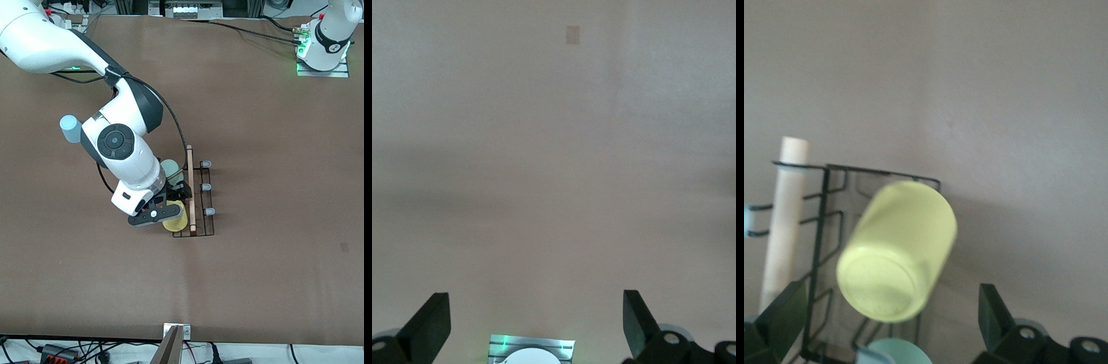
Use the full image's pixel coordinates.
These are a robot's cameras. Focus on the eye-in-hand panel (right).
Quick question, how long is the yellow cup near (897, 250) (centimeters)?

9.7

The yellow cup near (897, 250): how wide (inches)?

2.3

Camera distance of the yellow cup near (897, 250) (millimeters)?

153

